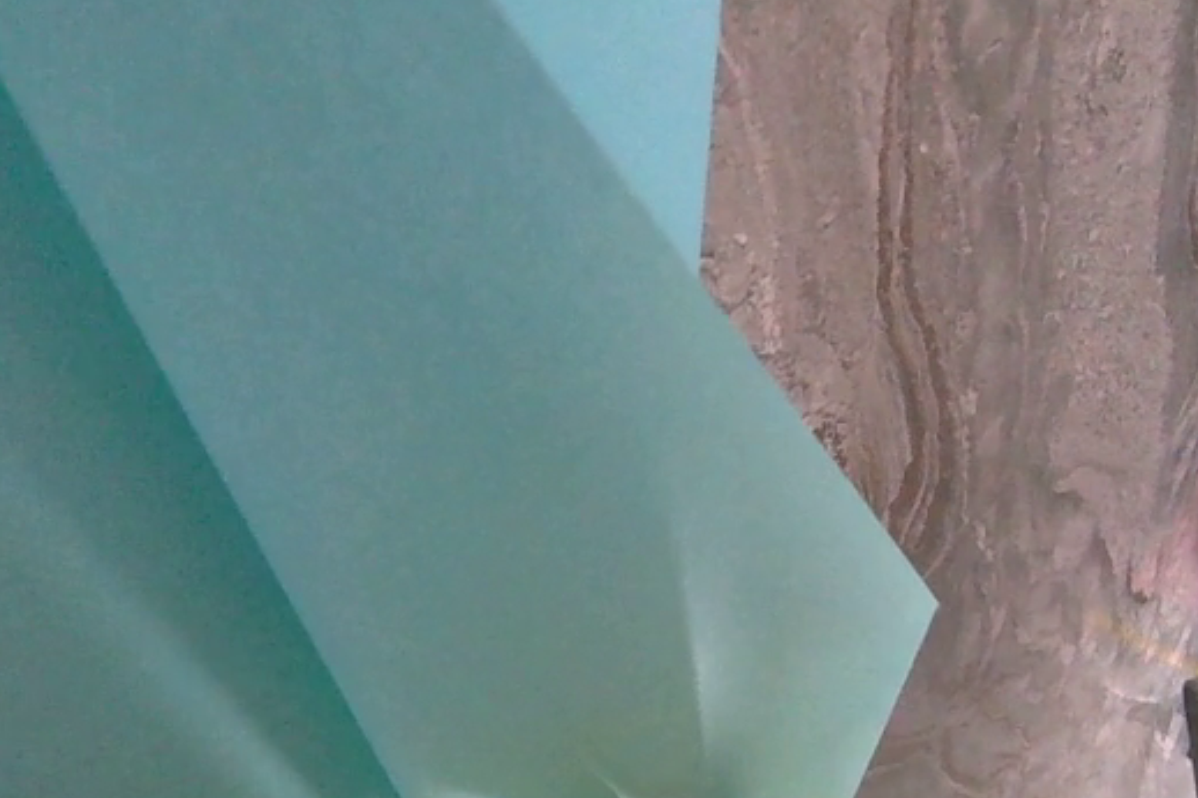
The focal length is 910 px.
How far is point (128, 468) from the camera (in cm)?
6.7
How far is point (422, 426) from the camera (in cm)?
7.4
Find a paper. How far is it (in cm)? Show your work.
Position in the image: (595, 595)
Edges: (279, 577), (693, 278)
Size in the image = sqrt((693 - 279)^2 + (577 - 278)^2) = 511 px
Real size ≈ 4.5 cm
Distance = focal length * real size / size in the image = 910 * 4.5 / 511 = 8.0 cm
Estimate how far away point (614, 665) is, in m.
0.09
